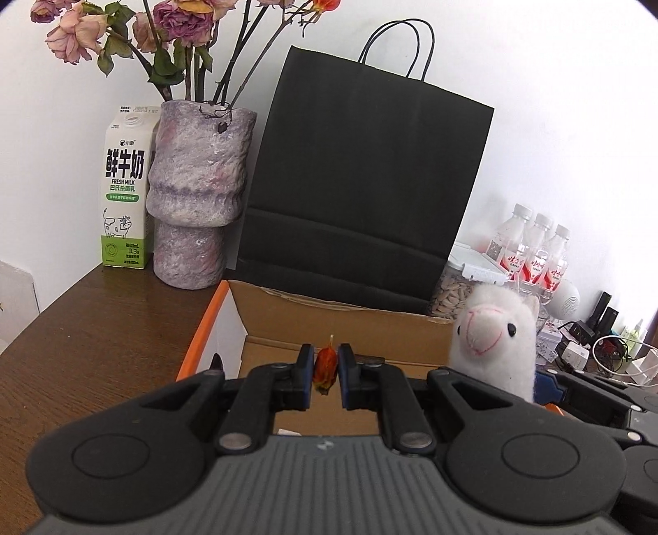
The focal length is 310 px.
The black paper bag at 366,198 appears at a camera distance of 341 mm.
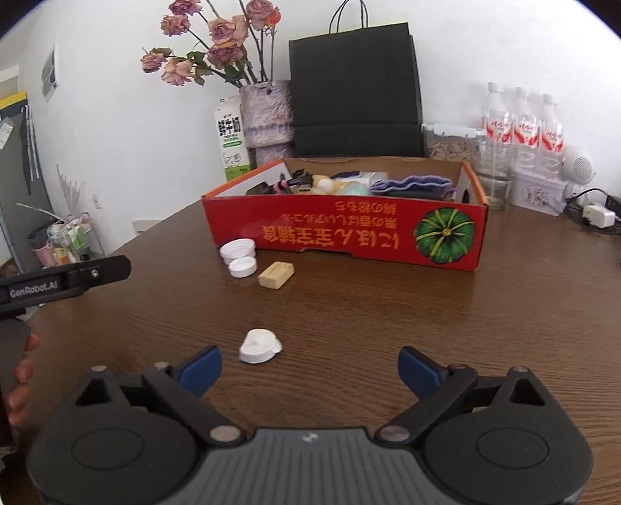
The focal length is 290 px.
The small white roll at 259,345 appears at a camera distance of 199 mm.
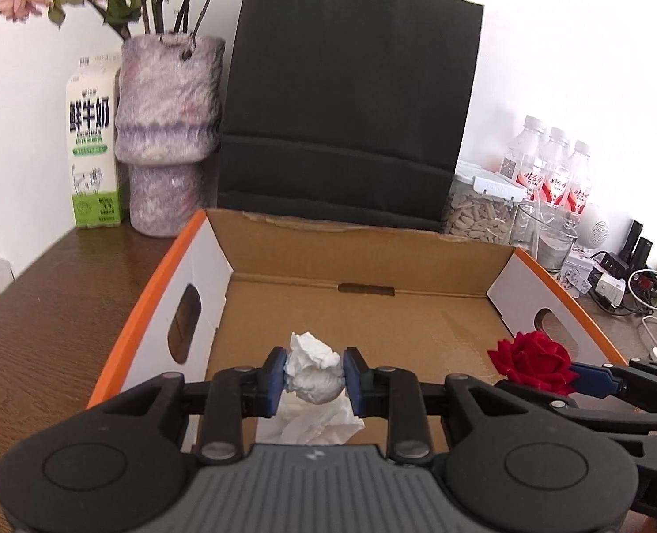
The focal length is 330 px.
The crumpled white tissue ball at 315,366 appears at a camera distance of 137 mm.
